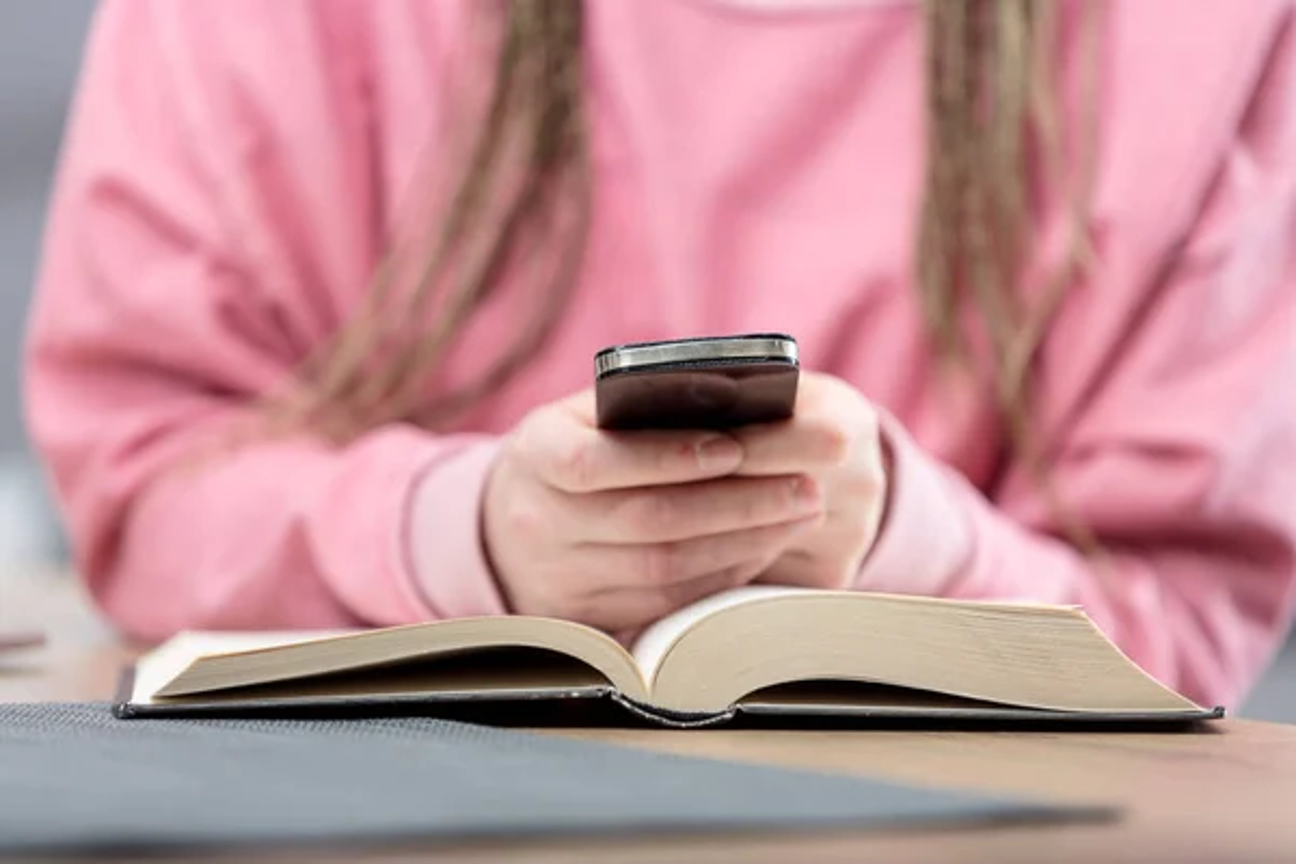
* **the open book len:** 33 cm.
